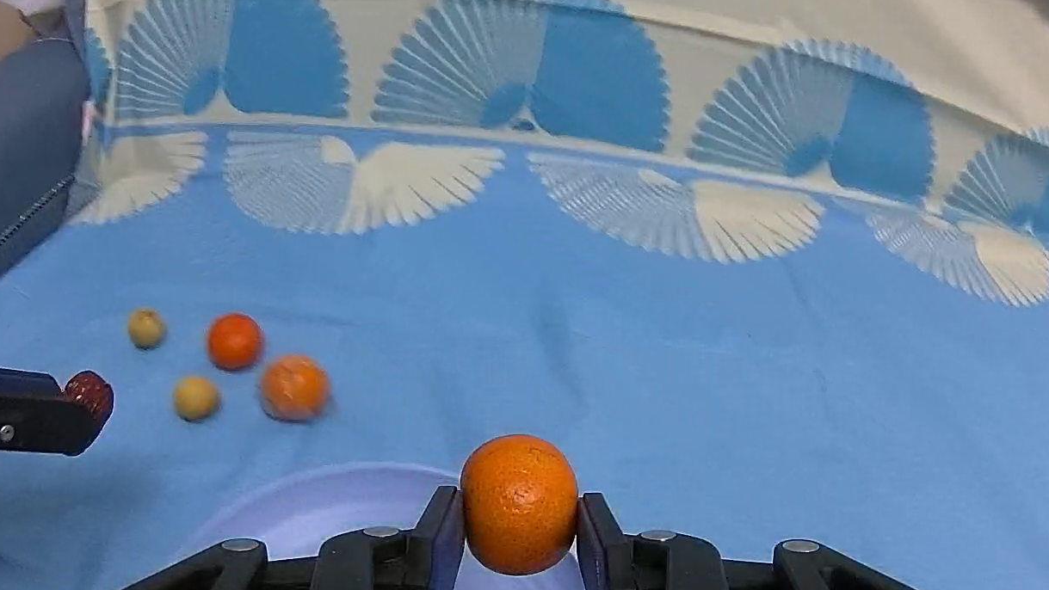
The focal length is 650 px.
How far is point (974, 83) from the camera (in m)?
0.510
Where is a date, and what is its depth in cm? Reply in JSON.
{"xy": [88, 390], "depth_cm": 19.0}
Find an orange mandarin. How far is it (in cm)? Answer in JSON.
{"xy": [519, 501], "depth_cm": 14.0}
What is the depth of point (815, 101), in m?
0.548
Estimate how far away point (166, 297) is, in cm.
43.3
